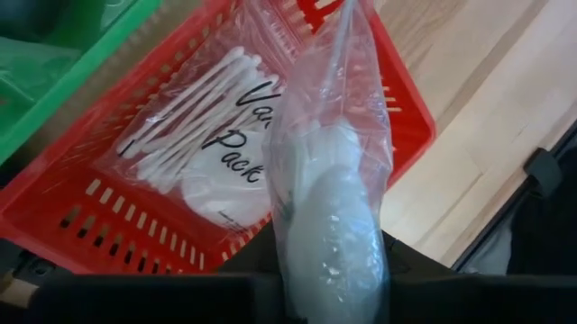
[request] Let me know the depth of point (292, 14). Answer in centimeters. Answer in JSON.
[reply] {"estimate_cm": 13.7}
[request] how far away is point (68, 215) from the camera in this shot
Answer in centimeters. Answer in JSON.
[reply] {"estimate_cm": 11.2}
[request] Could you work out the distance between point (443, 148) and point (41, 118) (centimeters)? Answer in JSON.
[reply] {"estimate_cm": 24.3}
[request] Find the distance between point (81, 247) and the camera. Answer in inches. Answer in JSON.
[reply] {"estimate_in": 4.3}
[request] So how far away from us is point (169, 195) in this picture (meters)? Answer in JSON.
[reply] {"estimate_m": 0.145}
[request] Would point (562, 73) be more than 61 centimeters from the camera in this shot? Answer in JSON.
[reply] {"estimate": false}
